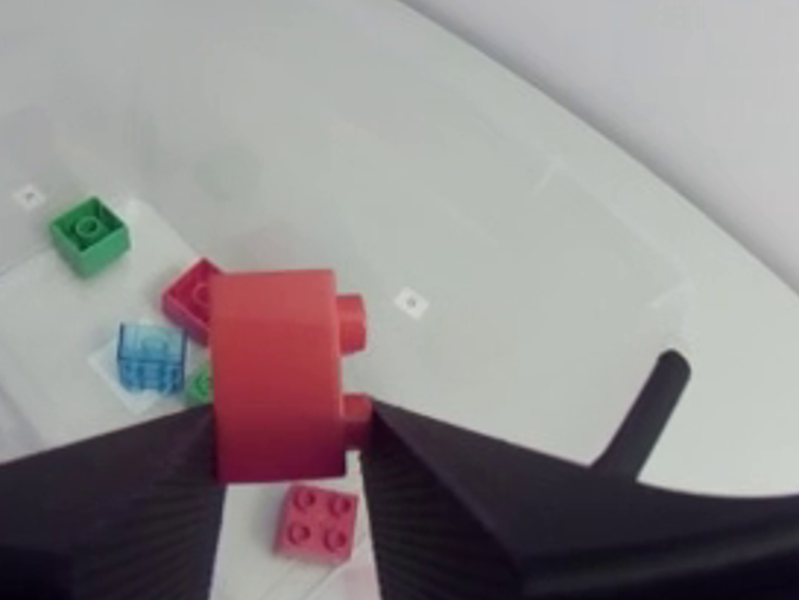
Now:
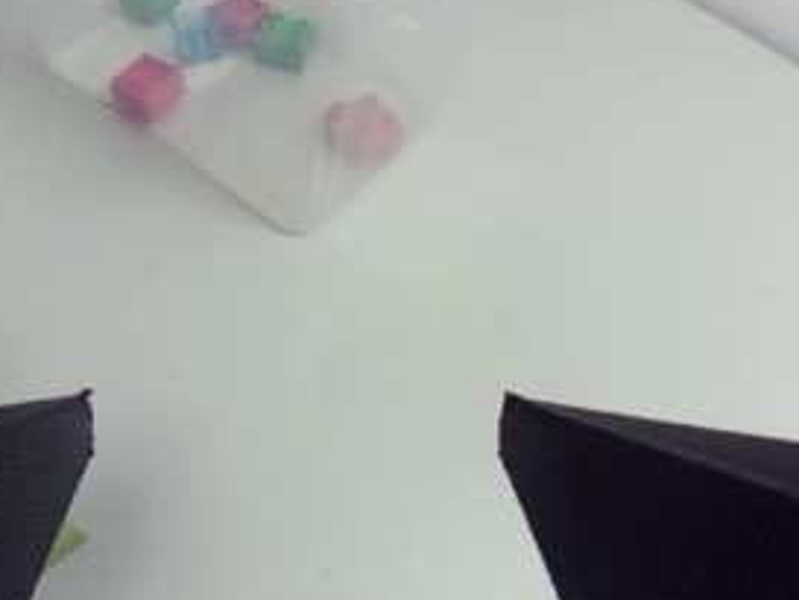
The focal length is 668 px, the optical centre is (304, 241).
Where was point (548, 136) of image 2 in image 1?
hidden
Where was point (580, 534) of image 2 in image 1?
on the gripper
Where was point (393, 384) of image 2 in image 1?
out of view
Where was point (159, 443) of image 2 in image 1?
out of view
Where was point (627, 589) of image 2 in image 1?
on the gripper
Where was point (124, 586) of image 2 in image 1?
out of view
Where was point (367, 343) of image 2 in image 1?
out of view
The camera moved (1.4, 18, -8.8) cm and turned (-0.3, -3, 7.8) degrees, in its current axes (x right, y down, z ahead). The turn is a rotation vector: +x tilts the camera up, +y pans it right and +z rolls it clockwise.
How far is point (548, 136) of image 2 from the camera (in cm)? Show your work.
Match in image 1: hidden, so can't triangulate
Depth ≈ 40.4 cm
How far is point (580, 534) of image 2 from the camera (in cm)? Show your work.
Match in image 1: it moves with the camera, so can't triangulate
Depth ≈ 7.7 cm
